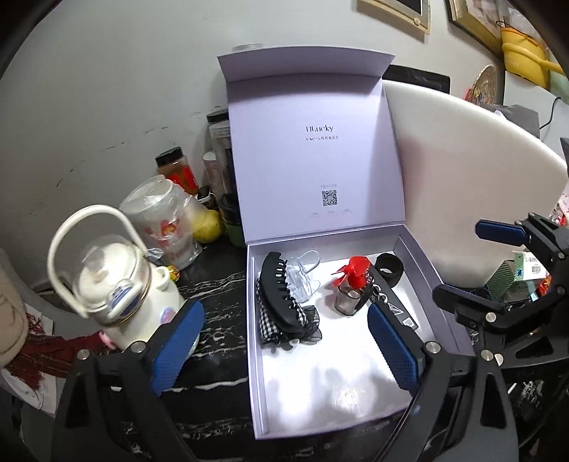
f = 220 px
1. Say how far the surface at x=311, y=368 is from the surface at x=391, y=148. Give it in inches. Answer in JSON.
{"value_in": 11.5}
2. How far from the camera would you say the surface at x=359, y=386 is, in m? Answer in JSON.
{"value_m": 0.184}
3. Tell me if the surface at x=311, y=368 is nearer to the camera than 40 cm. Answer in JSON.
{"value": true}
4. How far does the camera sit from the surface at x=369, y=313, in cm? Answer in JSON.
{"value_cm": 10.8}
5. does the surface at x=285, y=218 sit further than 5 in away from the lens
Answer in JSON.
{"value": true}
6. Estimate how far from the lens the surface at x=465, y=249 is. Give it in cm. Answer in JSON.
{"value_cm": 21.9}
